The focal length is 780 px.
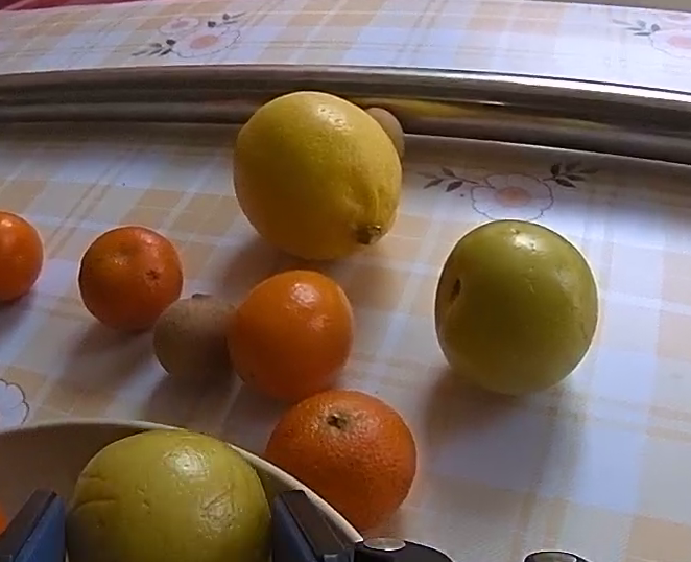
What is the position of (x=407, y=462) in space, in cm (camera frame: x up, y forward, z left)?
(-4.4, 18.9, -1.6)

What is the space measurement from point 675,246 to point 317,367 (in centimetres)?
13.6

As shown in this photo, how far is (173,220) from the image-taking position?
307mm

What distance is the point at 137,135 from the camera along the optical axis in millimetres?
361

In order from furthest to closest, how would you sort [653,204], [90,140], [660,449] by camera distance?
1. [90,140]
2. [653,204]
3. [660,449]

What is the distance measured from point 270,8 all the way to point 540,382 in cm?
33.3

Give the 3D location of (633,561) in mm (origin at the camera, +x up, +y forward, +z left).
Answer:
(-67, 178, -75)

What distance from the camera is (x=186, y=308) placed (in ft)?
0.77

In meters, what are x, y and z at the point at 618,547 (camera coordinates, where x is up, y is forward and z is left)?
(-0.065, 0.182, -0.072)

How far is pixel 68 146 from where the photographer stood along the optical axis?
0.37 m

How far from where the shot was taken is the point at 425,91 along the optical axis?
30.5 centimetres

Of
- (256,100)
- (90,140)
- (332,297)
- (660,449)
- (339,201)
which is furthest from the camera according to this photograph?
(90,140)

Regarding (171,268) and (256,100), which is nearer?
(171,268)

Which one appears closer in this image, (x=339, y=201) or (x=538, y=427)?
(x=538, y=427)

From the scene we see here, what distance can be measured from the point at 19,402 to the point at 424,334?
0.447 ft

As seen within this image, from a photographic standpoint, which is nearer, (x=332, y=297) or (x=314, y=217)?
(x=332, y=297)

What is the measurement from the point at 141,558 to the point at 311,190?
0.15m

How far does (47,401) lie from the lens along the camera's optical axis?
0.798 feet

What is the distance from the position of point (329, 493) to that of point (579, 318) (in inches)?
3.11

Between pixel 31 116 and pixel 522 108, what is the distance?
248 millimetres

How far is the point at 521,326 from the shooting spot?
198mm

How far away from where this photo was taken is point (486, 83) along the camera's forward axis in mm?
297

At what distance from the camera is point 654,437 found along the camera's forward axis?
204 mm
